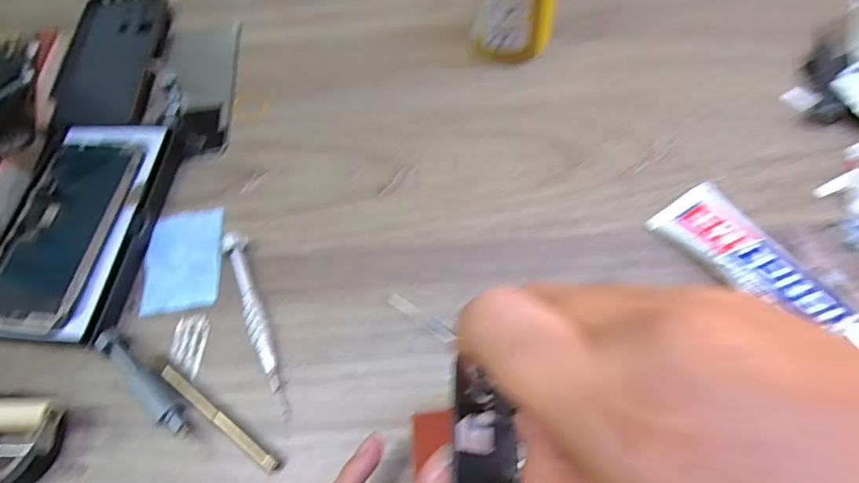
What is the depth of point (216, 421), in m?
0.280
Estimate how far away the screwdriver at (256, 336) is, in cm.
30.7
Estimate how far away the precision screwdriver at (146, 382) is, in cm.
29.4
